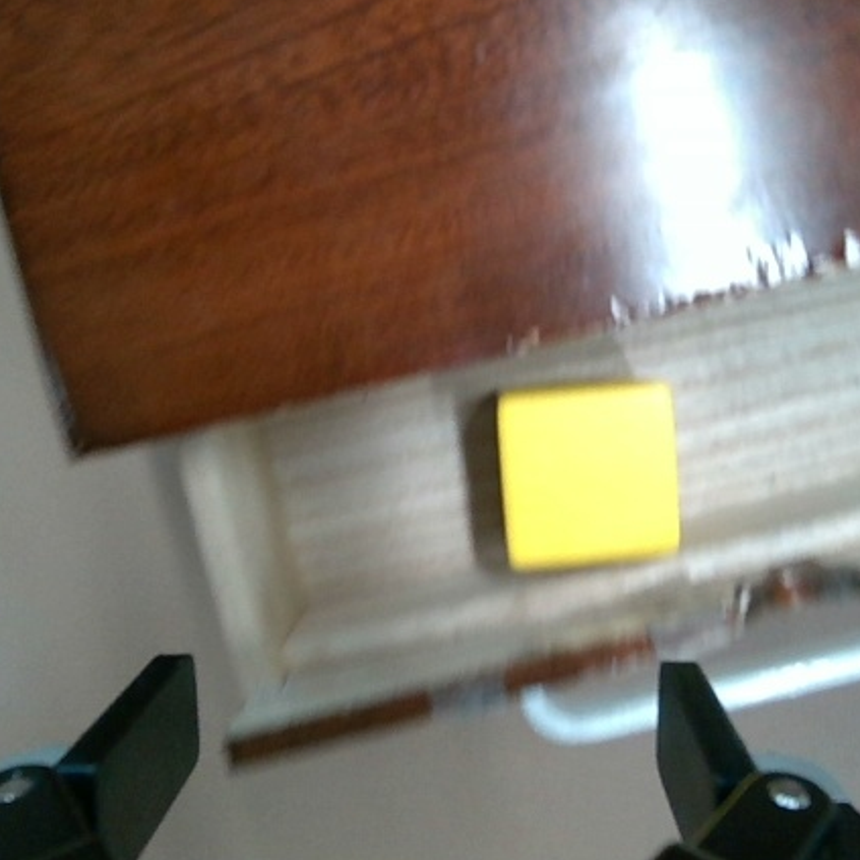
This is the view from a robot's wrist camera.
Tearing strips off a print of this image starting at its bottom, which of the yellow block near (x=588, y=452) or the handle is torn away first?
Answer: the handle
Relative to the handle, which way, right or left in the camera view, is the gripper's sideways misalignment?
Answer: left
